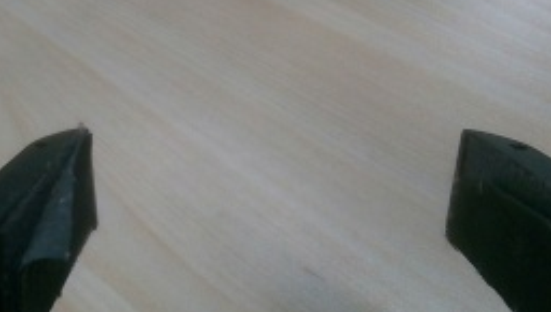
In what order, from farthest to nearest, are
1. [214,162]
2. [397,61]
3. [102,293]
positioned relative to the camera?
[397,61], [214,162], [102,293]

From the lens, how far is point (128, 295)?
14.9cm

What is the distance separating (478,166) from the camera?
9.2 centimetres

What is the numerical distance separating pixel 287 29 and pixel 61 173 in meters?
0.15

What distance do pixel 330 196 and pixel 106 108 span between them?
0.10 m

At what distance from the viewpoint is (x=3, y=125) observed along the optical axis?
0.18 metres

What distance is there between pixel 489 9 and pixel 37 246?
20.8 centimetres

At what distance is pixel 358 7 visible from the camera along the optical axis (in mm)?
215

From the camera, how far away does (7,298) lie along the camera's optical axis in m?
0.06

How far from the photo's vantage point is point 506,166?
0.09 m

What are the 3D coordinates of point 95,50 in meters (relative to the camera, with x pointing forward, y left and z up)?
(0.206, 0.083, 0.049)

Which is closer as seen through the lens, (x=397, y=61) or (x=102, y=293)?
(x=102, y=293)

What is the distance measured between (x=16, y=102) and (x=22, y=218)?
0.15 m

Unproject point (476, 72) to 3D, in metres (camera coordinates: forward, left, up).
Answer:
(0.194, -0.080, 0.034)

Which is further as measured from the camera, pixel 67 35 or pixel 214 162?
pixel 67 35

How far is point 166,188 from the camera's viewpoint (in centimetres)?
16.8

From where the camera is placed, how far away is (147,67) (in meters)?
0.20

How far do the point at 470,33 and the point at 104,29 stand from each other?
165mm

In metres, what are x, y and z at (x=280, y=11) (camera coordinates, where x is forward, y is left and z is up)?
(0.216, -0.002, 0.068)

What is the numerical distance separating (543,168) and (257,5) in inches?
6.49

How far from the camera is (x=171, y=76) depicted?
0.645 feet

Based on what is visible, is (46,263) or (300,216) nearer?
(46,263)

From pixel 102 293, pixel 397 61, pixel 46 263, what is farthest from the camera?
pixel 397 61
